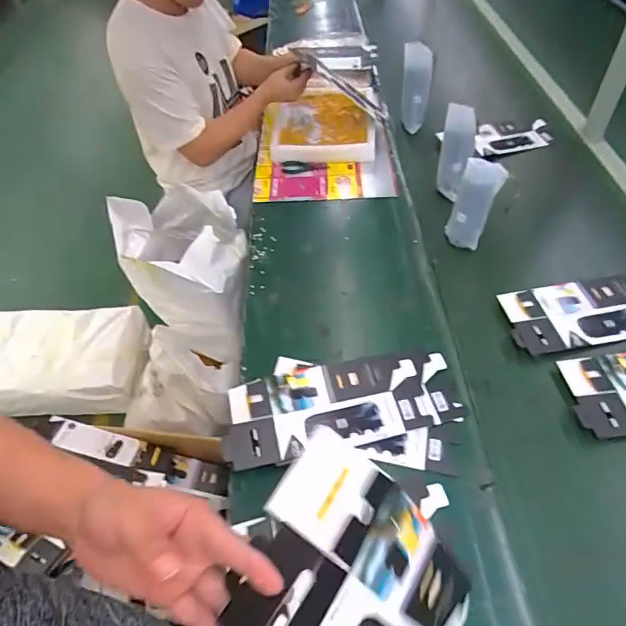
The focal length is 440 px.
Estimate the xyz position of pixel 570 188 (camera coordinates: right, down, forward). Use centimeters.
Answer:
(91.2, -44.0, 157.3)

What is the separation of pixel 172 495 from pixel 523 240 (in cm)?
172.5

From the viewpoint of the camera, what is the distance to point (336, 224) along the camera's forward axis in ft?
3.582

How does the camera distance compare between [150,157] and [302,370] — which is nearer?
[302,370]

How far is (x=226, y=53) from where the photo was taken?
128.2cm

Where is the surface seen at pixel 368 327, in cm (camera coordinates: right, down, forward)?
(10.8, 2.8, 86.3)

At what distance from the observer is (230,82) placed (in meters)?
1.341

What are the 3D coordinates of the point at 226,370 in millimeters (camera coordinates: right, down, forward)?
(-259, 173, 1326)

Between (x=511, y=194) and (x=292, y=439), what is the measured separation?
1395mm

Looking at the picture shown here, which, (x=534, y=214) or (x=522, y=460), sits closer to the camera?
(x=522, y=460)

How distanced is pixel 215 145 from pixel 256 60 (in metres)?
0.364

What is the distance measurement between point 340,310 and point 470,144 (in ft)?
1.708

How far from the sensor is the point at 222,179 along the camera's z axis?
140.6 cm

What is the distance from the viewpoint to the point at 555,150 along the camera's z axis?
5.022ft

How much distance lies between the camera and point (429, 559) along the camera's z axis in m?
0.391

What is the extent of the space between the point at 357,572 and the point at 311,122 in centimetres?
123.7

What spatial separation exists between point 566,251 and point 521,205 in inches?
9.32

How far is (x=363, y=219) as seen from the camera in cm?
109.1

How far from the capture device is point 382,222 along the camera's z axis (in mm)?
1070

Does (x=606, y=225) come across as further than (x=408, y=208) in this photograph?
Yes

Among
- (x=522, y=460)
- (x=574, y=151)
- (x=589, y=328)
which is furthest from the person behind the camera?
(x=574, y=151)

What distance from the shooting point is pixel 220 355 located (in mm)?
1329

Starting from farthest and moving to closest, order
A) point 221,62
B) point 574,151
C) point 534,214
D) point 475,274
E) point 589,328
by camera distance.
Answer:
point 534,214 > point 574,151 > point 221,62 > point 475,274 > point 589,328
